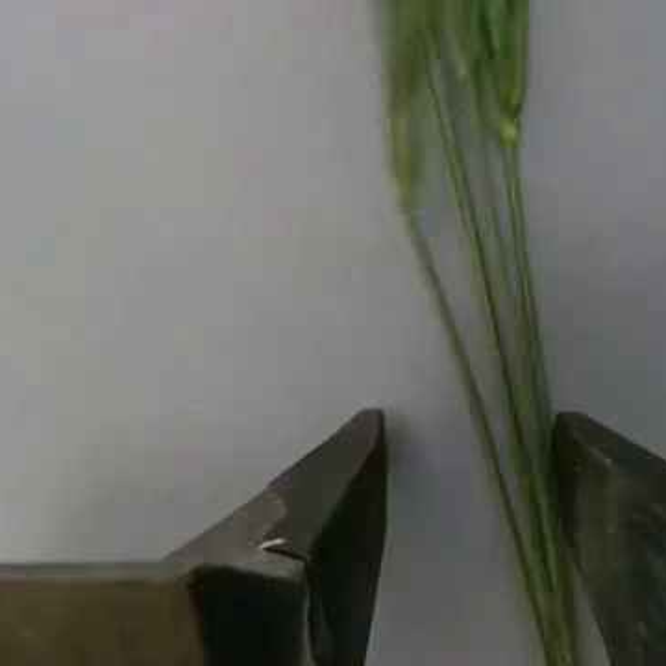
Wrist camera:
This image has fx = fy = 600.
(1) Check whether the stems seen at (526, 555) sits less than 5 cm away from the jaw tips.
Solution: yes
